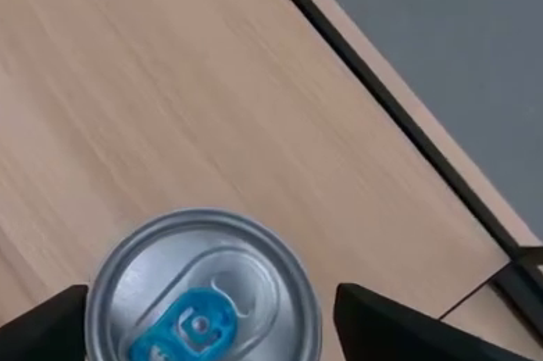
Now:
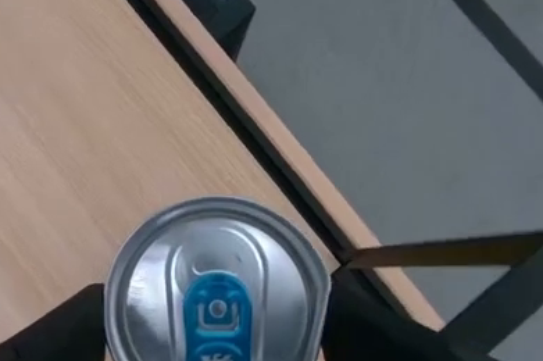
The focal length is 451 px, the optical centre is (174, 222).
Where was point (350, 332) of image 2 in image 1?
on the gripper
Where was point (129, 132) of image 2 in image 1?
[282, 123]
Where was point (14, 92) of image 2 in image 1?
[164, 85]
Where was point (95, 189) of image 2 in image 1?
[248, 183]
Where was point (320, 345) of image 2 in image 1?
on the gripper
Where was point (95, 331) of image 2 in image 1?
on the gripper
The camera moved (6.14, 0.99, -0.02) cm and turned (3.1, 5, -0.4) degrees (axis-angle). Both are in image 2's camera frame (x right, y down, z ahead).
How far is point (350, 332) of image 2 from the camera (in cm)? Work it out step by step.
Match in image 1: it moves with the camera, so can't triangulate
Depth by eye ≈ 8.7 cm
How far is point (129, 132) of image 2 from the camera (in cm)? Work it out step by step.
Match in image 1: (282, 123)
Lens distortion: small
Without the rotation = (282, 123) rotated by (-3.1, -5, 0.4) degrees = (241, 150)
Disparity in x = 241 − 129 = 112 px
Pixels from centre = 241 − 174 = 67 px
Depth = (focal length × move right − pixels from centre × move ahead) / disparity = (451 × 6.14 − 67 × (-0.02)) / 112 = (2769.14 − (-1.34)) / 112 = 2770.48 / 112 = 24.7 cm
